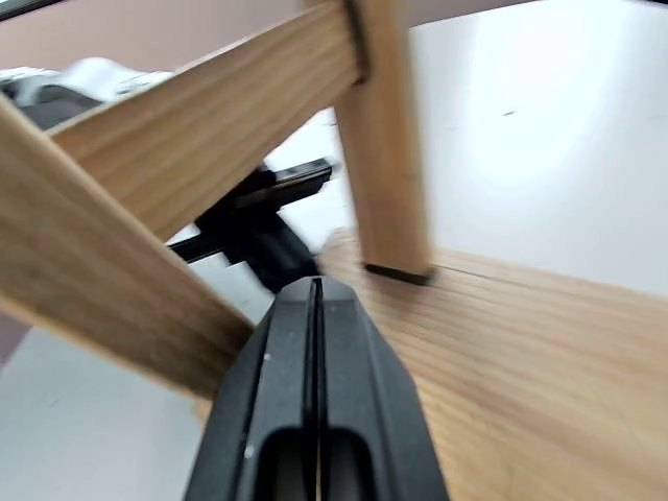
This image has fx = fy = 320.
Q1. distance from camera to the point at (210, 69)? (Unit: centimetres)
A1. It's about 8.2 centimetres away.

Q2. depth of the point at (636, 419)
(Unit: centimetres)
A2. 11.7 centimetres or so.

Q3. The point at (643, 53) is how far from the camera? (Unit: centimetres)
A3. 35.8 centimetres from the camera.

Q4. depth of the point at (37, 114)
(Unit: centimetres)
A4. Depth: 15.0 centimetres.

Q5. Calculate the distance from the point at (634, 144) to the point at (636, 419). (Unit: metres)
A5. ~0.235 metres

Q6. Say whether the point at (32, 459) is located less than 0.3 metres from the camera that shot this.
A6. Yes

